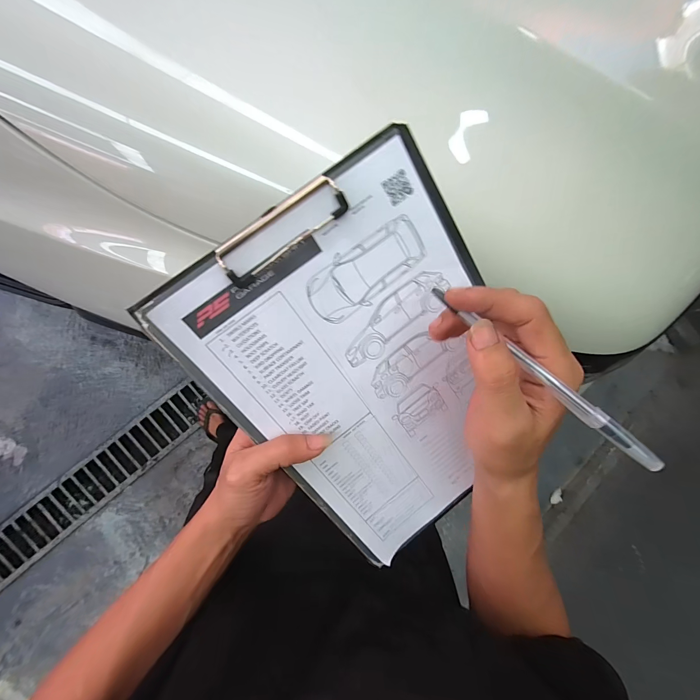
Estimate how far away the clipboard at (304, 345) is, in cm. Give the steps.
Edge pixels: (226, 240), (462, 497)
Actual span ~ 29.2 cm
Apparent span = sqrt((462 - 226)**2 + (497 - 240)**2) = 349 px
Focal length ~ 320 px
Distance = focal length * actual span / apparent span = 320 * 29.2 / 349 = 26.8 cm
